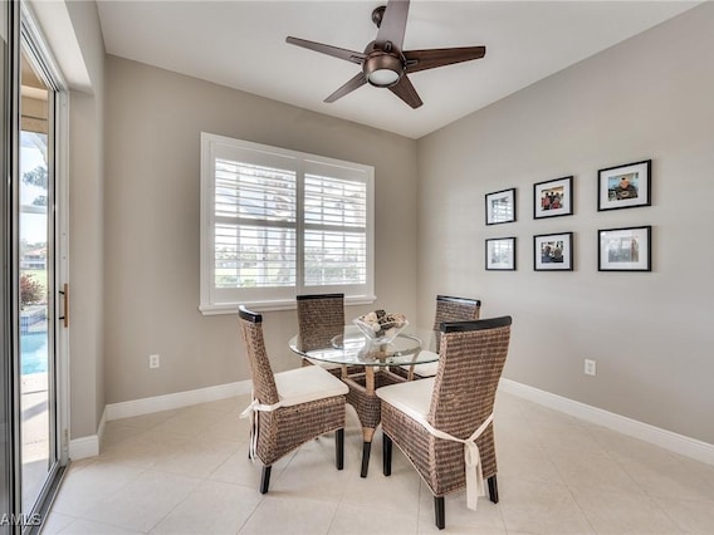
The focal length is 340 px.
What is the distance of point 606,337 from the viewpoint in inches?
103

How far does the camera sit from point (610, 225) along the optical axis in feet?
8.51

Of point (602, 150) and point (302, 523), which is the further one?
point (602, 150)

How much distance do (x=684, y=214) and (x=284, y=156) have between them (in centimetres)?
321

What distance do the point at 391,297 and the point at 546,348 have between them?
69.0 inches

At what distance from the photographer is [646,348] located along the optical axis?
2.41 metres

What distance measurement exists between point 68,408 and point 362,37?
3117 mm

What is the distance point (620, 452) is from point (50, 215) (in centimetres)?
381

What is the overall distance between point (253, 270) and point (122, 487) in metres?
1.85

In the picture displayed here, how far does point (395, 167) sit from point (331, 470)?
3363 mm

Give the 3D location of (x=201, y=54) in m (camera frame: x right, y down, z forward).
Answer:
(-1.23, -1.68, 2.68)

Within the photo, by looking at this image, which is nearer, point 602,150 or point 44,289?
point 44,289

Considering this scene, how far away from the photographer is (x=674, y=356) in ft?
7.49

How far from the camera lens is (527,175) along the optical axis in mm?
3172

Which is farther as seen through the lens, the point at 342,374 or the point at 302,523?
the point at 342,374

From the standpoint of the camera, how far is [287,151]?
135 inches

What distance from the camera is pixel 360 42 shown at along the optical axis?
2.50 meters

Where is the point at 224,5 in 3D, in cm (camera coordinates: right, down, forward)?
(-85, -169, 219)

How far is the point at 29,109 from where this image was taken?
1.60m

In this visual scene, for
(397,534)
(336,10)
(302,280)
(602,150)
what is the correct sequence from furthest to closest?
(302,280), (602,150), (336,10), (397,534)

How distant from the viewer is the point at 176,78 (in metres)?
2.91

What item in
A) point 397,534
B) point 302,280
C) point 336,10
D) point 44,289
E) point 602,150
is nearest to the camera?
point 397,534

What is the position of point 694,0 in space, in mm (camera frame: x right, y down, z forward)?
(2098, -1661, 2111)
